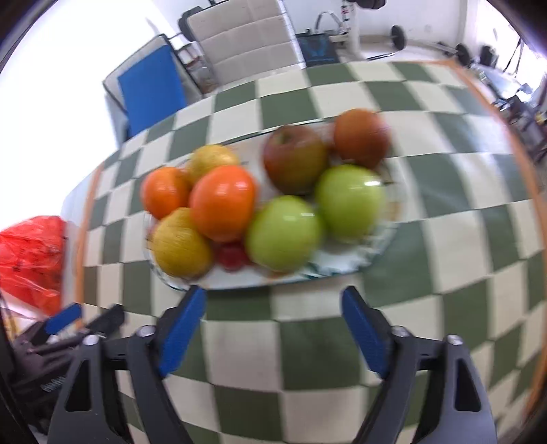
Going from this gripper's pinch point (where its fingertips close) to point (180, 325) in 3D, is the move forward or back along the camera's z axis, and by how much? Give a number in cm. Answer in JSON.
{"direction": "back", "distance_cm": 4.7}

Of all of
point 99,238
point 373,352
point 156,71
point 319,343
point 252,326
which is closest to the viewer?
point 373,352

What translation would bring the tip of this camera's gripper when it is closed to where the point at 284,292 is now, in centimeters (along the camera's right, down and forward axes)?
(1.1, 1.9, 5.8)

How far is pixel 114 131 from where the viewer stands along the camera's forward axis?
2.359 ft

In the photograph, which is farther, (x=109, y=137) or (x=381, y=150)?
(x=109, y=137)

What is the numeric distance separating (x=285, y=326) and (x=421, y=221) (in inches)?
6.49

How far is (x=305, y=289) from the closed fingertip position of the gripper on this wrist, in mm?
64

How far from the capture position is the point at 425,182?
0.176 meters

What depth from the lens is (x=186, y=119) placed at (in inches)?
12.13

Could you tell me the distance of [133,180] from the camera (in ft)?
1.002

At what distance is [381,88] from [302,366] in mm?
363

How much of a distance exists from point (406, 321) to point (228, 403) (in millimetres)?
198

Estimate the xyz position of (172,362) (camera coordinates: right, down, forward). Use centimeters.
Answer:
(-4.2, 5.4, 6.8)

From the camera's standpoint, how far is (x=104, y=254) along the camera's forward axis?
0.281 metres

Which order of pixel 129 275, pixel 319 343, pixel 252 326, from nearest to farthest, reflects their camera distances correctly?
pixel 319 343 < pixel 252 326 < pixel 129 275

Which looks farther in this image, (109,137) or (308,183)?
(109,137)

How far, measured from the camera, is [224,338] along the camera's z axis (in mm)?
189

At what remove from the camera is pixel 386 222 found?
158 millimetres

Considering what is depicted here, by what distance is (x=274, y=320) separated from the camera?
0.183 m

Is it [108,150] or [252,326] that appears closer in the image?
[252,326]

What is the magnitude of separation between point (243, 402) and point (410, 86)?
1.543ft

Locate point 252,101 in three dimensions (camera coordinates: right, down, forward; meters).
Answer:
(-0.030, -0.198, 0.274)

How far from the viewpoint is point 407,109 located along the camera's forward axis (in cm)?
20.4

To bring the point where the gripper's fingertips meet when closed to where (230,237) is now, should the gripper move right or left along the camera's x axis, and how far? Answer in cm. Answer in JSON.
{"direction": "left", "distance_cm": 3.2}

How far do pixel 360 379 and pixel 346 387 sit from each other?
15mm

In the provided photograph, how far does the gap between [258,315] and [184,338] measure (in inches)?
4.42

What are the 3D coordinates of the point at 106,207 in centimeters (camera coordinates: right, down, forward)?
(-32.1, -4.7, 31.5)
